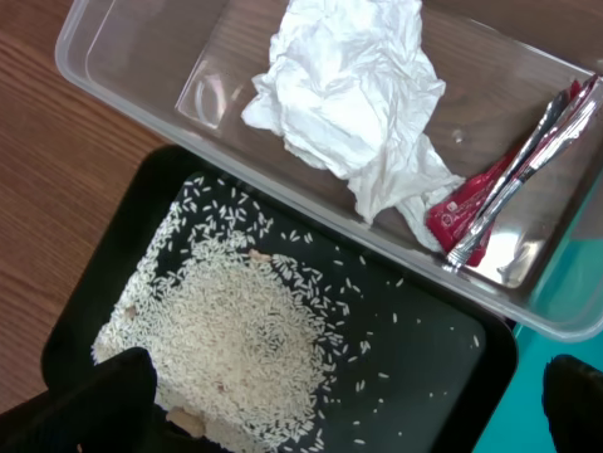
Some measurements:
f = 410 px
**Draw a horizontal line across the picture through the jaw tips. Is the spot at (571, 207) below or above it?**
In the picture, the spot at (571, 207) is above the jaw tips.

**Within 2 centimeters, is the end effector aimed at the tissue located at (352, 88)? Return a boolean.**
false

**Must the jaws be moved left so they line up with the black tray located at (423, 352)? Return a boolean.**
false

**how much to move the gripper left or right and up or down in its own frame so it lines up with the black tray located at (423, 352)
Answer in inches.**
Move the gripper 2.0 inches to the right and 5.0 inches down.

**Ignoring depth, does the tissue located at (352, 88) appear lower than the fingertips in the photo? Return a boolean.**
False.

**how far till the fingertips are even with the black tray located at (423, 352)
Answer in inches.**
That'd be 5.6 inches.

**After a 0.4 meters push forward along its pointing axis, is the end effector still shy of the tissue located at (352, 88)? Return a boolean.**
false

